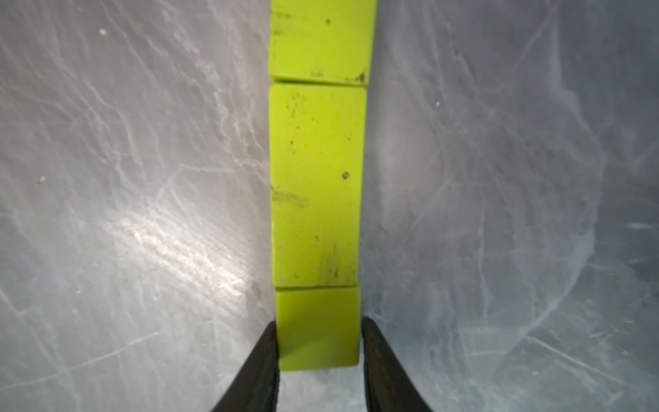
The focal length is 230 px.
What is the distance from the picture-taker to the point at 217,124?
0.271 ft

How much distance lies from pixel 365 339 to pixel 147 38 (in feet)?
0.404

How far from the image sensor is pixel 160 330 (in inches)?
3.75

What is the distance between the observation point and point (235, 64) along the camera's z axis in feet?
0.261

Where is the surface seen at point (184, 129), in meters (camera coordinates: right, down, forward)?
(-0.049, -0.024, 0.082)

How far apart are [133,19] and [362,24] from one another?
0.075 m

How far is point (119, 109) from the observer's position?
0.261 feet

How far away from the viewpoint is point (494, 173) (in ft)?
0.302

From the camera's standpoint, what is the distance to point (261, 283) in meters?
0.094

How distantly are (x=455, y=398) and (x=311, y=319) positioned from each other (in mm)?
89

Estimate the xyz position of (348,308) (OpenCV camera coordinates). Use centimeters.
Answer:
(0.9, 3.5, 8.2)

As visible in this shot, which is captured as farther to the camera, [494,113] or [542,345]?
[542,345]

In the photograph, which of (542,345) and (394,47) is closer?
(394,47)

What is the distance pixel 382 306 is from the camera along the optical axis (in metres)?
0.099

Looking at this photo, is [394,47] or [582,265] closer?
[394,47]

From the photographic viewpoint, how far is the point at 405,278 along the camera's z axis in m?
0.098

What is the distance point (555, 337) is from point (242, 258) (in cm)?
14.7

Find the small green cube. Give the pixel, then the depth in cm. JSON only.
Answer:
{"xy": [318, 307], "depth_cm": 8.1}
